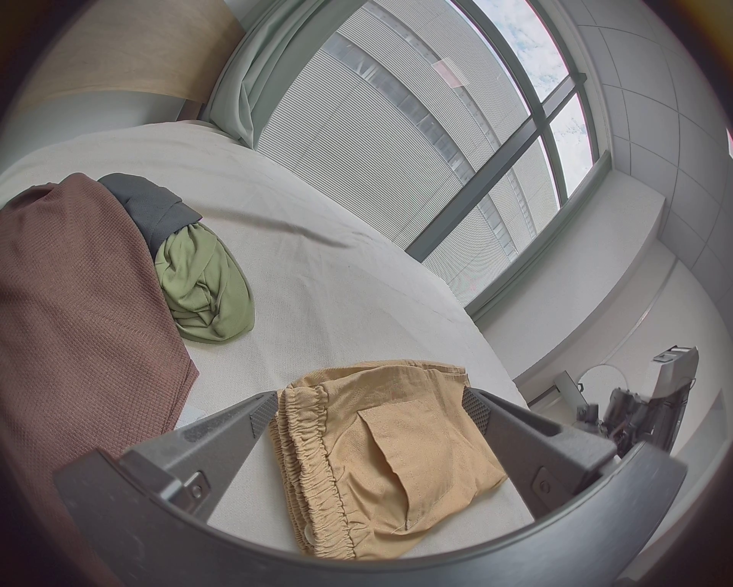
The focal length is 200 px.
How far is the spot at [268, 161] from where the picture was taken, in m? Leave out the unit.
0.749
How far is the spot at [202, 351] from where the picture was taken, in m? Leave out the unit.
0.145
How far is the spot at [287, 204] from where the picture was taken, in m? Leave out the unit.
0.507
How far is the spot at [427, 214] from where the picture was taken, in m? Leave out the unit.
1.355
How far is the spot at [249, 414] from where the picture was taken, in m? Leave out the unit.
0.066
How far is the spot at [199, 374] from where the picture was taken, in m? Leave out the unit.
0.128
